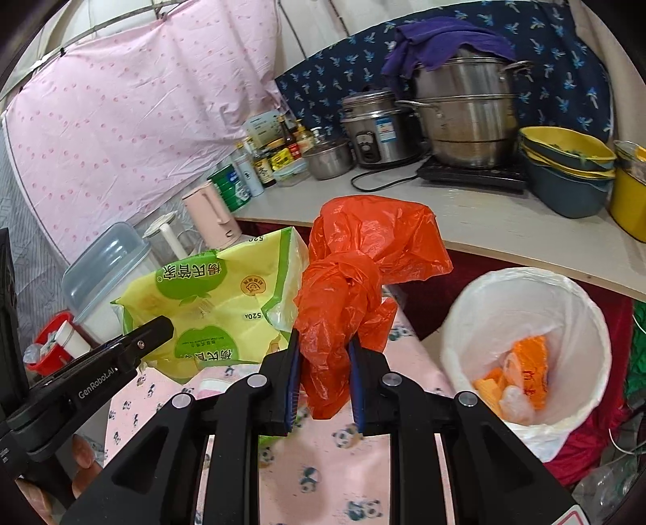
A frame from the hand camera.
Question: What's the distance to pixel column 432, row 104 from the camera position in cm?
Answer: roughly 40.9 centimeters

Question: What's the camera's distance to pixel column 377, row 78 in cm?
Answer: roughly 73.8 centimeters

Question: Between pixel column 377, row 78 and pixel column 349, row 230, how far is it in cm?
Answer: roughly 94.5 centimeters

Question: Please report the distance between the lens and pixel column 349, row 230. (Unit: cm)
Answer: roughly 15.5 centimeters

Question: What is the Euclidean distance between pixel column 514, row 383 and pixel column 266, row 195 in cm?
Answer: roughly 102.6 centimeters

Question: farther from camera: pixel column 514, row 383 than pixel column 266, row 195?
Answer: no

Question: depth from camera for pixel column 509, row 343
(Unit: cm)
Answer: roughly 36.5 centimeters

